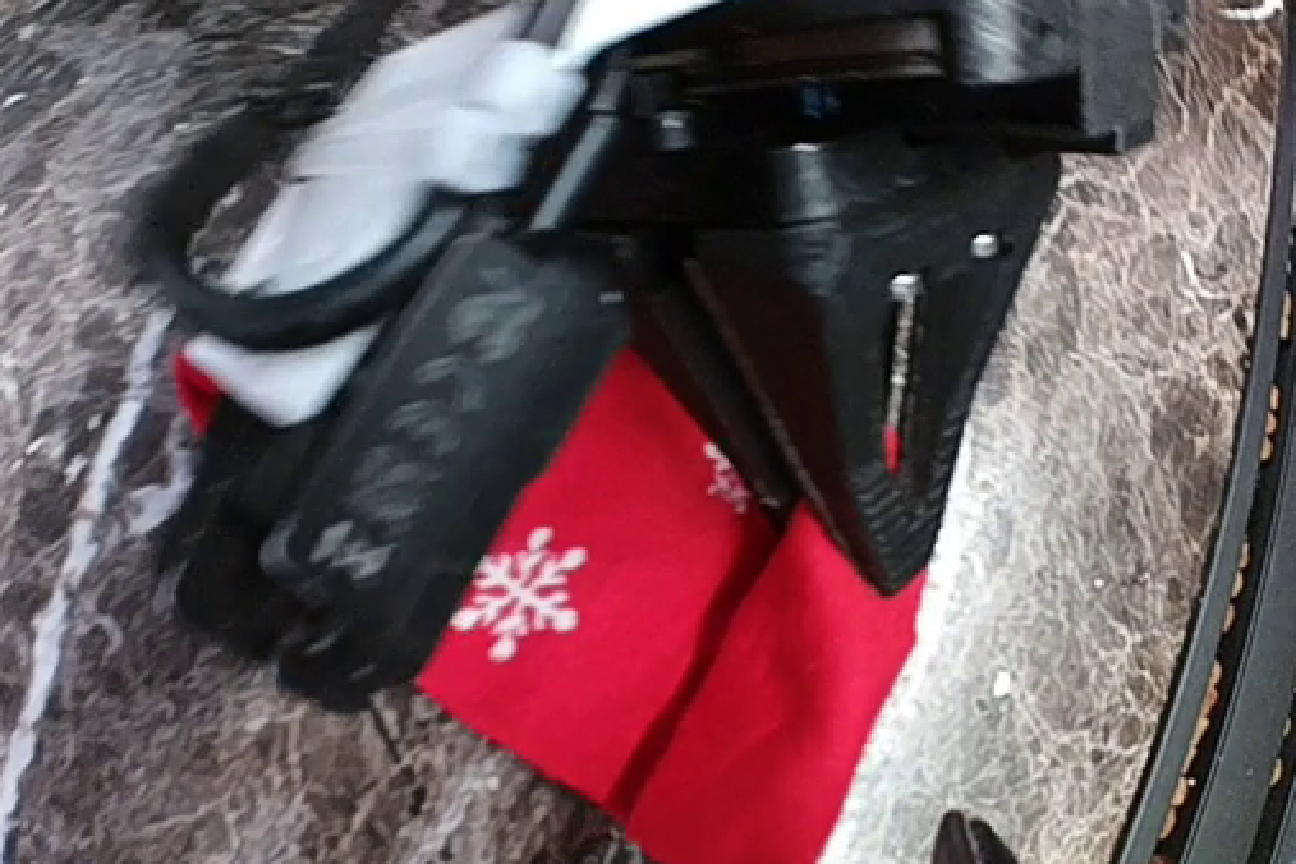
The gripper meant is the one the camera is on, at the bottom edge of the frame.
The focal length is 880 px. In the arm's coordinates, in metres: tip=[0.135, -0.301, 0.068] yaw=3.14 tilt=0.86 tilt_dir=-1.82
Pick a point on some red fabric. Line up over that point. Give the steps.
Red fabric: pixel (683, 663)
Spot straight below the gripper: (719, 833)
Error right in the picture ≈ -0.003 m
Error up in the picture ≈ 0.029 m
Picture right, in the arm's axes = (cos(yaw), sin(yaw)) = (cos(3.14), sin(3.14)) = (-1.000, 0.002)
Picture up, in the arm's axes = (-sin(yaw), cos(yaw)) = (-0.002, -1.000)
Move = error right * picture right + error up * picture up = -0.003 * (-1.000, 0.002) + 0.029 * (-0.002, -1.000) = (0.003, -0.029) m
New position = tip + move = (0.135, -0.301) + (0.003, -0.029) = (0.138, -0.330) m
Distance to move = sqrt(0.003^2 + (-0.029)^2) = 0.029 m
Lined up before the move (within 0.02 m)? 0.029 >= 0.02, so no
